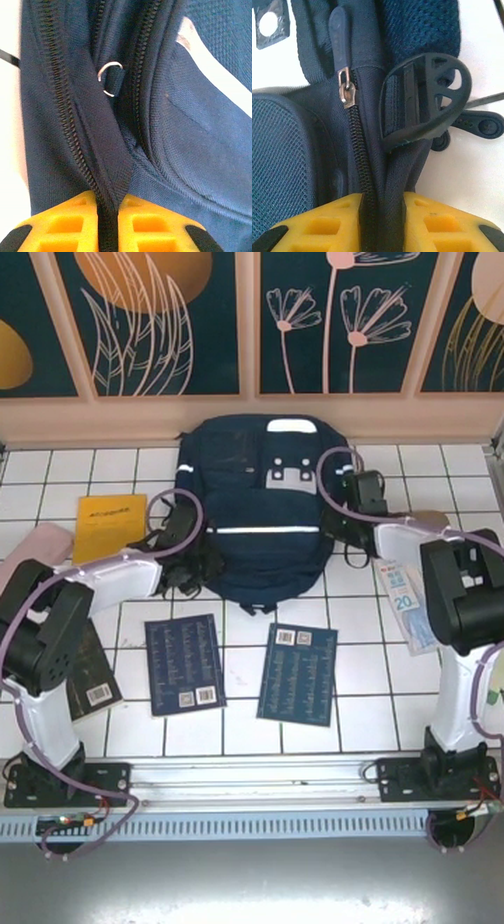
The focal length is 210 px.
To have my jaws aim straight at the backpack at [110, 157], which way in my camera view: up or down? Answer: up
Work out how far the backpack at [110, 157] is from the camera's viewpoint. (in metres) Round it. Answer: 0.09
